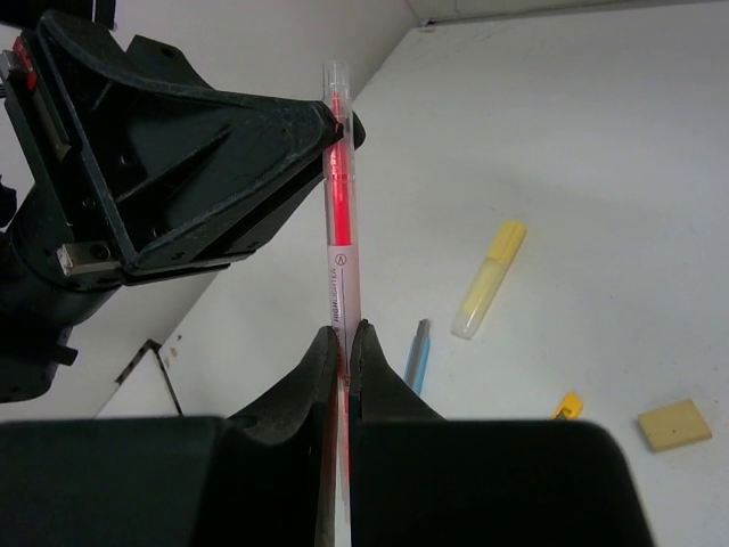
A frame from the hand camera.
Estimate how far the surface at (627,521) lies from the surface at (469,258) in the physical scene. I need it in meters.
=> It comes to 0.423 meters.
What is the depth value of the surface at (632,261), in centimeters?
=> 34.4 centimeters.
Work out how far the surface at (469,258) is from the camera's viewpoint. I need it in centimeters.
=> Its depth is about 44.3 centimeters.
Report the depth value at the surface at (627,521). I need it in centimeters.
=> Roughly 2.9 centimeters.
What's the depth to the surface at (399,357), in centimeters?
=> 43.5 centimeters, roughly.
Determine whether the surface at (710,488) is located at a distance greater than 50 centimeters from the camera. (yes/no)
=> no
